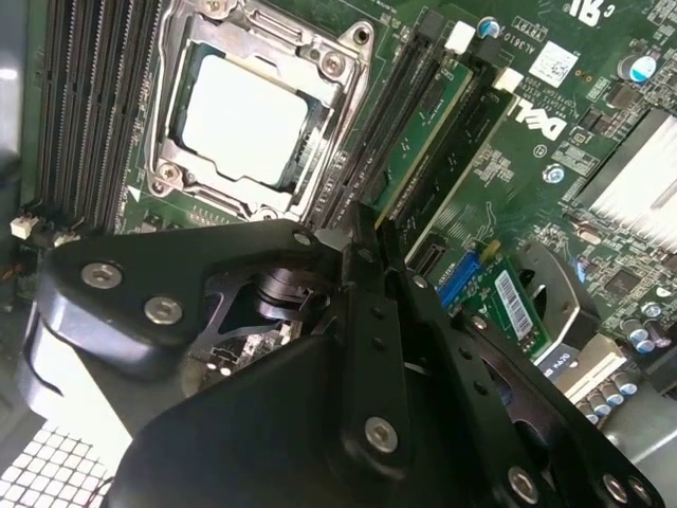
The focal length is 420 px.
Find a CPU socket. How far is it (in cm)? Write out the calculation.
Location: (267, 90)
Opposite edges: (169, 95), (349, 128)
Size in pixels = √((349 − 169)² + (128 − 95)²) = 183 px
Real size ≈ 7.2 cm
Distance = focal length × real size ÷ size in pixels = 420 × 7.2 ÷ 183 = 16.5 cm
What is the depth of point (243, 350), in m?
0.233
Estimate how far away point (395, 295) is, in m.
0.125
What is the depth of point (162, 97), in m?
0.166
